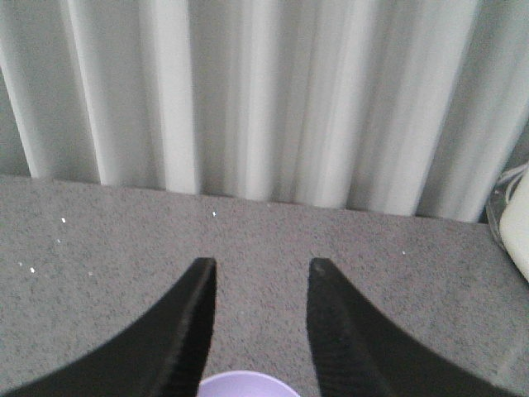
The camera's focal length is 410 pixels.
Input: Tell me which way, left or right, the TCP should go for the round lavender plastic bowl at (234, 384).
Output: left
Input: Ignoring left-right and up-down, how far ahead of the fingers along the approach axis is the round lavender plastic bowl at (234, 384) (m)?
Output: 0.182
